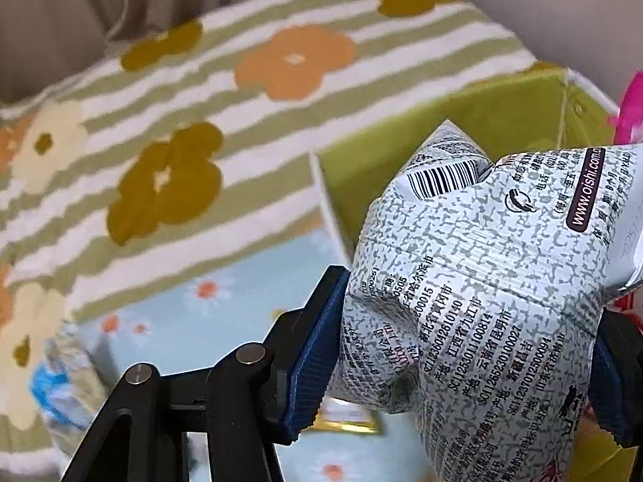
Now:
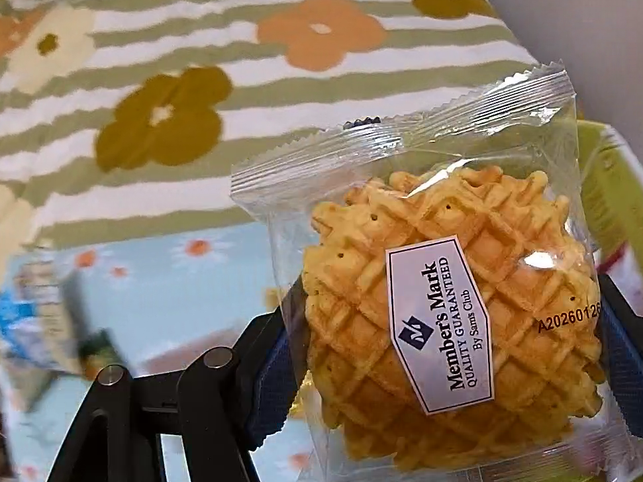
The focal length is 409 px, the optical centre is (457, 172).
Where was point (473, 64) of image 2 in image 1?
[449, 53]
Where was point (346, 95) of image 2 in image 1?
[331, 115]
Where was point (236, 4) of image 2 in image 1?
[210, 58]
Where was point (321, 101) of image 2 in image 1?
[308, 127]
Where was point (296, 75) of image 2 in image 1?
[280, 109]
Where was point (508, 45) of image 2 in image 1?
[480, 25]
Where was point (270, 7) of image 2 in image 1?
[242, 52]
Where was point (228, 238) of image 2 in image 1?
[234, 274]
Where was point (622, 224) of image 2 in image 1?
hidden
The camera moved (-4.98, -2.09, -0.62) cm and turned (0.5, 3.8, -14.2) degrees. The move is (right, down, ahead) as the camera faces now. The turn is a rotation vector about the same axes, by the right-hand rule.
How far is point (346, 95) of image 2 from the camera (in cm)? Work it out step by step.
In image 1: (331, 115)
Lens distortion: small
Corrected for the turn = (331, 115) rotated by (-0.5, -3.8, 14.2) degrees = (319, 84)
Disparity in x = 319 − 346 = -27 px
Pixels from centre = 319 − 457 = -138 px
Depth = (focal length × move right − pixels from centre × move ahead) ÷ disparity = (409 × (-4.98) − (-138) × (-0.62)) ÷ (-27) = (-2036.82 − 85.56) ÷ (-27) = -2122.38 ÷ (-27) = 78.6 cm
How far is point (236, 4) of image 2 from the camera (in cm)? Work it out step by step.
In image 1: (210, 58)
Lens distortion: too large to triangulate
Estimated depth ≈ 85.7 cm
